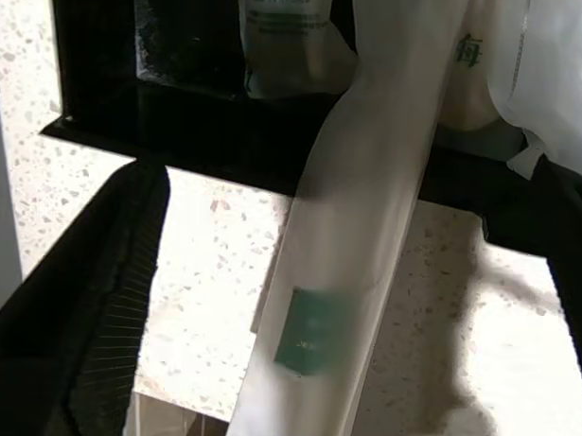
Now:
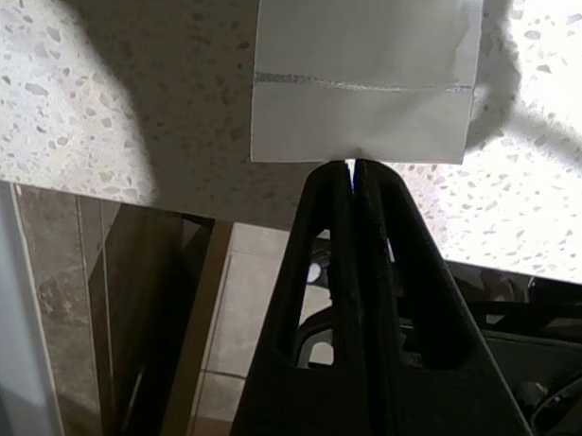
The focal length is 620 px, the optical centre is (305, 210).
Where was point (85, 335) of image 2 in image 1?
out of view
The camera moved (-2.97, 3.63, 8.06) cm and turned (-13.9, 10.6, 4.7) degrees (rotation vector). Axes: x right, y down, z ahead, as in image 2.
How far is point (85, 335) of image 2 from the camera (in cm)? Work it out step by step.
Match in image 1: out of view, so can't triangulate
Estimated depth ≈ 72.2 cm
